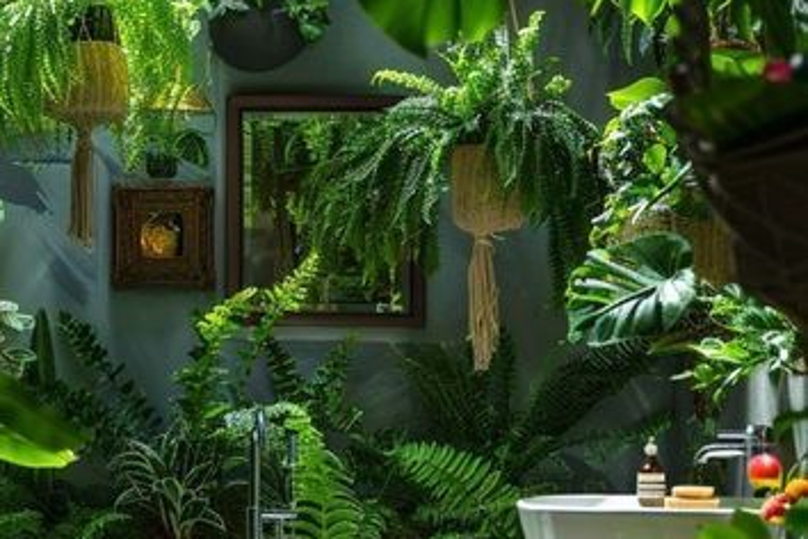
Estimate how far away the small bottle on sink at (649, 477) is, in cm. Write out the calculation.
Edges: (651, 438), (651, 507)
Real span ≈ 15.4 cm
Span in the image = 507 − 438 = 69 px
Focal length ≈ 2310 px
Depth = focal length × real span / span in the image = 2310 × 15.4 / 69 = 515.6 cm
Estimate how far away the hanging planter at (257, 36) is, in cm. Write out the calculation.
Edges: (209, 40), (305, 40)
Real span ≈ 26.5 cm
Span in the image = 305 − 209 = 96 px
Depth = focal length × real span / span in the image = 2310 × 26.5 / 96 = 637.7 cm
